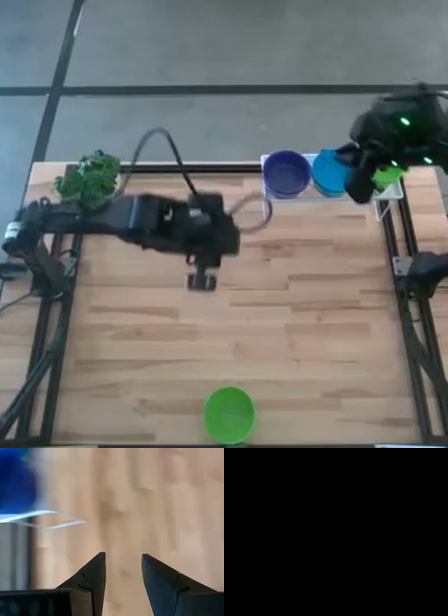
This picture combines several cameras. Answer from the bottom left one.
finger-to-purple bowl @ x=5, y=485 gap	12.6 in
